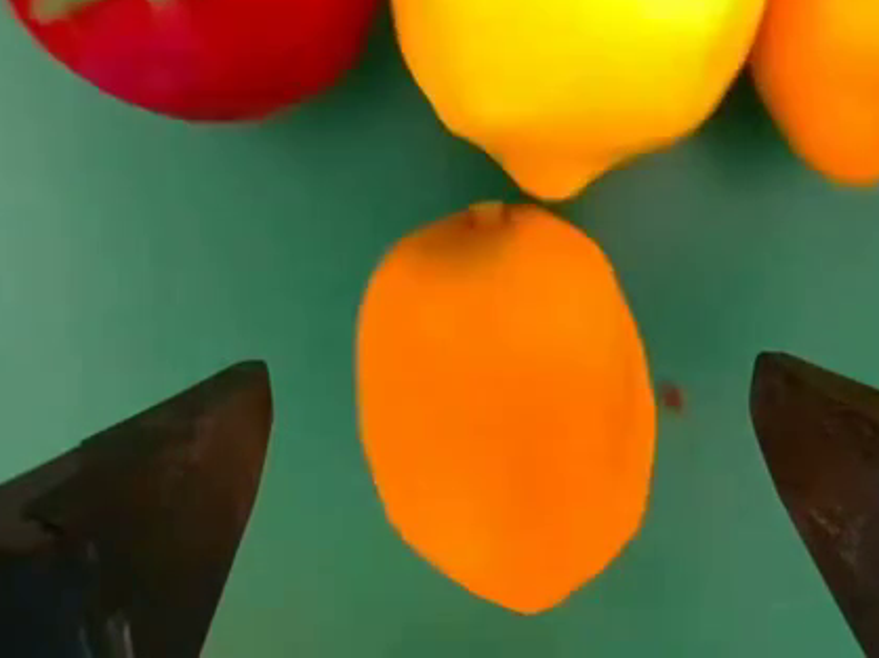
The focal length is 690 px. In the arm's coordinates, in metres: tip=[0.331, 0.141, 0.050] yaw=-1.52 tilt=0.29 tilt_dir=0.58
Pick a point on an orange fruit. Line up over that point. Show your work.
Orange fruit: pixel (503, 402)
Spot straight below the gripper: (503, 380)
Error right in the picture ≈ 0.001 m
Error up in the picture ≈ -0.004 m
Picture right, in the arm's axes = (cos(yaw), sin(yaw)) = (cos(-1.52), sin(-1.52)) = (0.051, -0.999)
Picture up, in the arm's axes = (-sin(yaw), cos(yaw)) = (0.999, 0.051)
Move = error right · picture right + error up · picture up = 0.001 · (0.051, -0.999) + (-0.004) · (0.999, 0.051) = (-0.004, -0.001) m
Target = tip + move = (0.331, 0.141) + (-0.004, -0.001) = (0.327, 0.140) m
Length of the move = √((-0.004)² + (-0.001)²) = 0.004 m
Already lined up (within 0.02 m)? 0.004 < 0.02, so yes
